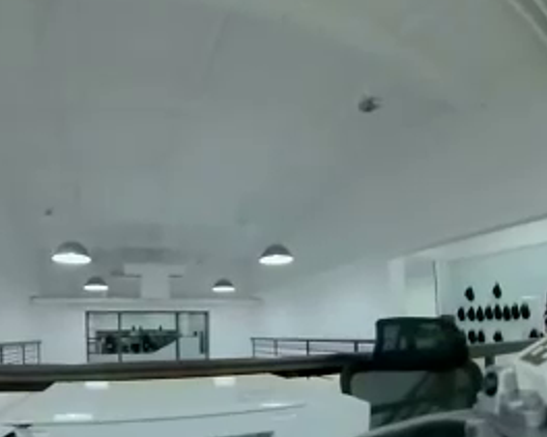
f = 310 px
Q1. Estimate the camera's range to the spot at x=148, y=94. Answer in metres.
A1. 3.295

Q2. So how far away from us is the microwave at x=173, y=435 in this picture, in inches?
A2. 10.3

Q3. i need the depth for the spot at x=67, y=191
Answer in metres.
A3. 4.392

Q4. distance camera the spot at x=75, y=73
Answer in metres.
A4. 2.798

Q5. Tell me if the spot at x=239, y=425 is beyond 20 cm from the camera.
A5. yes

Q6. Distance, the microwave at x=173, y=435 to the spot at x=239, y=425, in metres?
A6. 0.079

